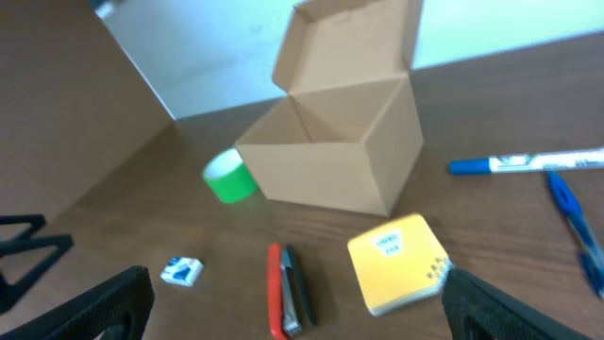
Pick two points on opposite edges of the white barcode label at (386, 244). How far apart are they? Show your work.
True span ≈ 2.3 cm
Opposite edges: (377, 248), (401, 240)
Span in the image = √((401 - 377)² + (248 - 240)²) = 25 px
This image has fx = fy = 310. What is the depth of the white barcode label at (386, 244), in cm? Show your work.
Distance from the camera = focal length × true span / span in the image = 310 × 2.3 / 25 = 28.5 cm
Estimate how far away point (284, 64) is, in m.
0.47
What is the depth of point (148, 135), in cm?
102.7
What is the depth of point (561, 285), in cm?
21.9
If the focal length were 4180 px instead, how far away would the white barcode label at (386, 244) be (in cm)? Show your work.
Distance from the camera = focal length × true span / span in the image = 4180 × 2.3 / 25 = 384.6 cm
